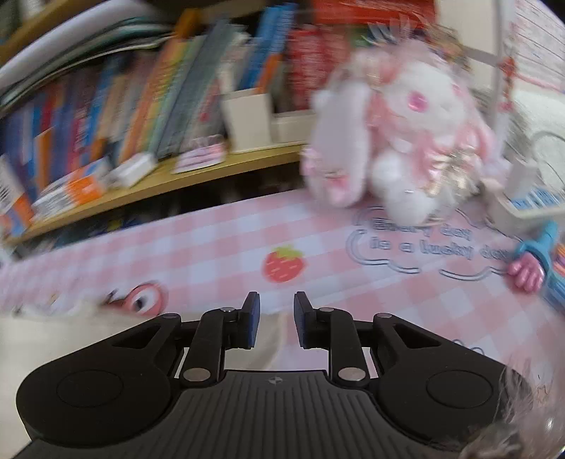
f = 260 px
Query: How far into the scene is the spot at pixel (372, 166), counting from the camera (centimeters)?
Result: 22.2
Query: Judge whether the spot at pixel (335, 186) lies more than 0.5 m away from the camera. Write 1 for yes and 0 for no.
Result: 0
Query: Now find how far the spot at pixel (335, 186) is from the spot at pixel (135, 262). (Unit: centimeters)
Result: 23.2
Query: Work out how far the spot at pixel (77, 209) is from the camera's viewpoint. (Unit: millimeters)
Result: 318
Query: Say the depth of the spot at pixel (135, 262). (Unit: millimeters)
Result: 271
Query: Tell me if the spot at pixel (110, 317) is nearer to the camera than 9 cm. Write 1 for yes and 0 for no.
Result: 0
